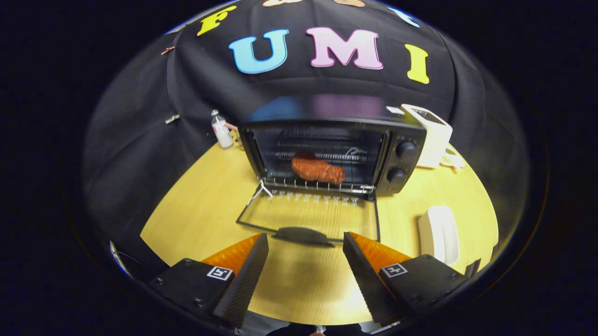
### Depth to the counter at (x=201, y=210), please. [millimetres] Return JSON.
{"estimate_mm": 342}

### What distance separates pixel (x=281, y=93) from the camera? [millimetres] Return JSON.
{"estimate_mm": 693}

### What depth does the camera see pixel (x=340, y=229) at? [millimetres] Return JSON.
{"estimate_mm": 263}

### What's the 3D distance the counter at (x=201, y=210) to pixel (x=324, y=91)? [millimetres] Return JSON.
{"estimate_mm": 774}

